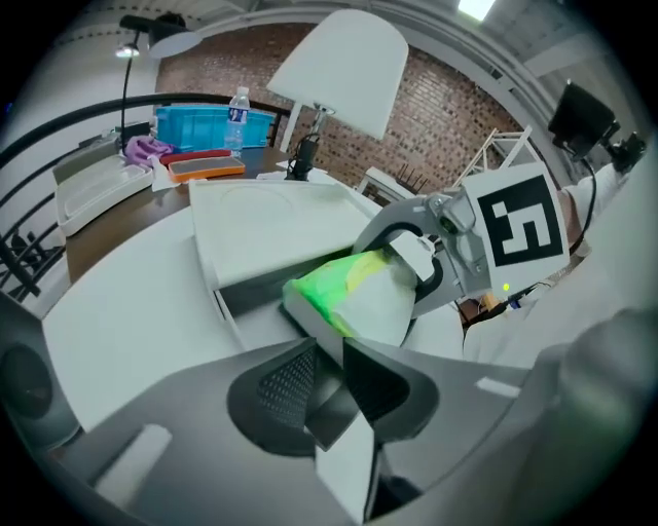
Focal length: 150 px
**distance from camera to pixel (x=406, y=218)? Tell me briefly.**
Relative to the camera, pixel (x=406, y=218) sits at a depth of 14.3 centimeters.

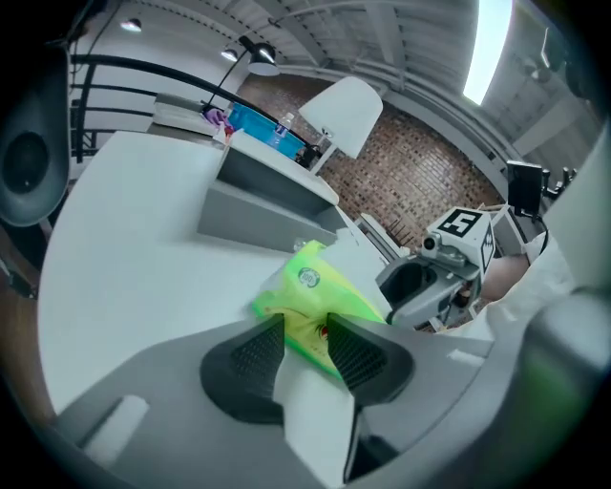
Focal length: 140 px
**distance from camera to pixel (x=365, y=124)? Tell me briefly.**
Relative to the camera, pixel (x=365, y=124) sits at a depth of 30.9 centimeters.

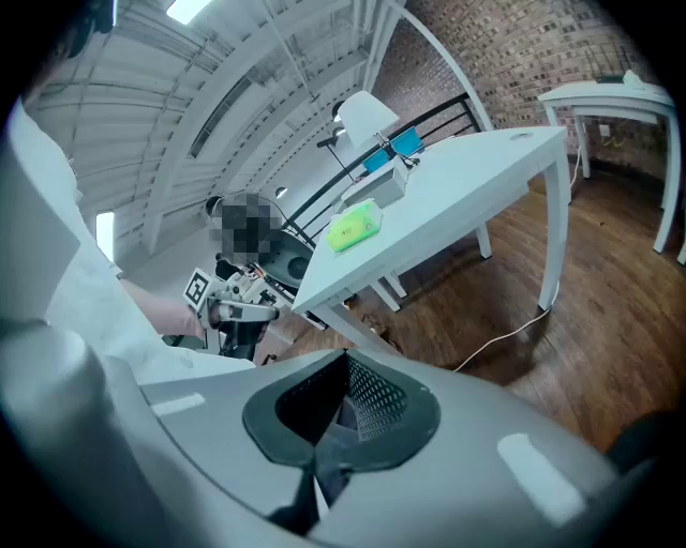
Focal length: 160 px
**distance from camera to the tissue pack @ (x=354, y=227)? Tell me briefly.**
Relative to the camera, the tissue pack @ (x=354, y=227) sits at a depth of 36.3 centimeters.

